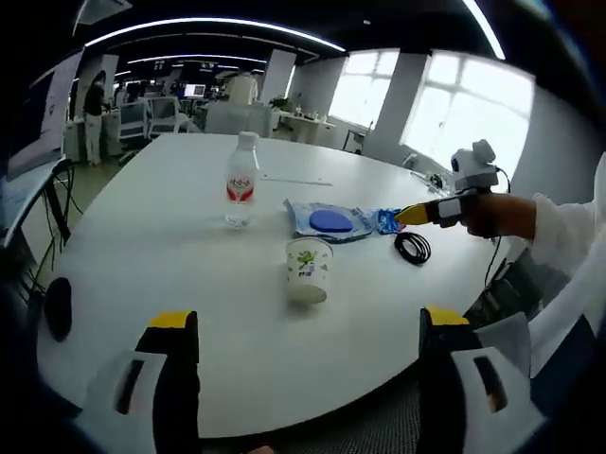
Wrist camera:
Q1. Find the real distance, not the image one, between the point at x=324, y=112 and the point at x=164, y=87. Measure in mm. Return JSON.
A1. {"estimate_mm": 3781}

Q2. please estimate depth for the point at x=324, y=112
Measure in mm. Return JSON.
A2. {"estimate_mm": 4490}

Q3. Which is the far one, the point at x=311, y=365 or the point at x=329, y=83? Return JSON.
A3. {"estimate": "point at x=329, y=83"}

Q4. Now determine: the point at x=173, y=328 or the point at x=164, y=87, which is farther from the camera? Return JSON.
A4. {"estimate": "point at x=164, y=87"}

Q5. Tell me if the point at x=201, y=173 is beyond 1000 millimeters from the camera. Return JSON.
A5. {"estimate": false}

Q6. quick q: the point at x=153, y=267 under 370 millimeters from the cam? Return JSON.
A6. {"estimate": true}

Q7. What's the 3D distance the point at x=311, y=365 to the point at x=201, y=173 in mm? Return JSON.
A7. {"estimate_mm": 551}

